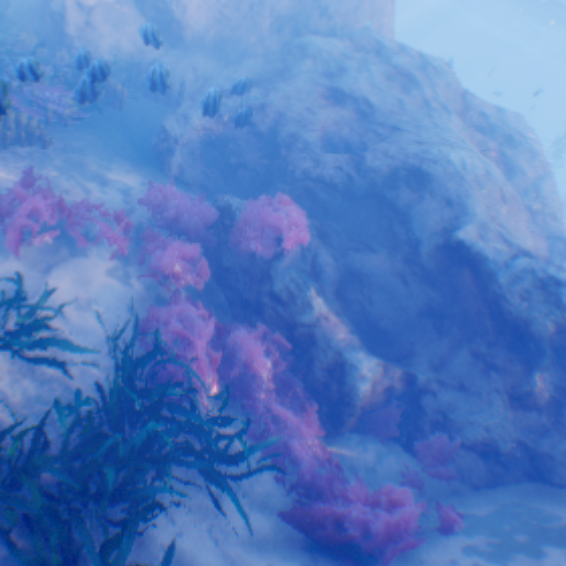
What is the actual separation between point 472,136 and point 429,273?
6188mm

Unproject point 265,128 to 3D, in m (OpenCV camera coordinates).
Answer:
(-0.40, -3.47, 13.97)

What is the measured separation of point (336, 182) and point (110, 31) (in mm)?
8301

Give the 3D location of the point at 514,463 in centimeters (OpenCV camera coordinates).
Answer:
(296, 223, 952)

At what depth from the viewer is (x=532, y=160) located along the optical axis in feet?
53.7

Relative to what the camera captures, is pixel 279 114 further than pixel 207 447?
Yes

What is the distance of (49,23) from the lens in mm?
15779

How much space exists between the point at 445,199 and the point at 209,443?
6.08 metres

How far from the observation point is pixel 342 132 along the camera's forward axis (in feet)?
45.7

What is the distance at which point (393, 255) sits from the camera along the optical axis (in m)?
11.3

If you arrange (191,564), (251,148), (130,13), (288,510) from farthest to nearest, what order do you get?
(130,13)
(251,148)
(288,510)
(191,564)

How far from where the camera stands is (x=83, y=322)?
29.5ft

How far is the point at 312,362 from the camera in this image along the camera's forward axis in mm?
9953

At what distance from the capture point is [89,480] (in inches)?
284

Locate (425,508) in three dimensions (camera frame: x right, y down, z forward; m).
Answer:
(1.58, 2.48, 8.39)

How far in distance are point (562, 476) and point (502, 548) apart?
1920mm

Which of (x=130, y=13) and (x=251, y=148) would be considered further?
(x=130, y=13)

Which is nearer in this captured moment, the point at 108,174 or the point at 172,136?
the point at 108,174

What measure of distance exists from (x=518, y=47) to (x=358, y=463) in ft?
258

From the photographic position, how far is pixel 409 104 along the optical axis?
14825mm

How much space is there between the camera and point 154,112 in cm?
1526

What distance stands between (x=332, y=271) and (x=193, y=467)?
4.16 meters

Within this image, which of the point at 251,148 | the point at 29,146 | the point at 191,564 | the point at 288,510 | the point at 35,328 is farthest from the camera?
the point at 251,148
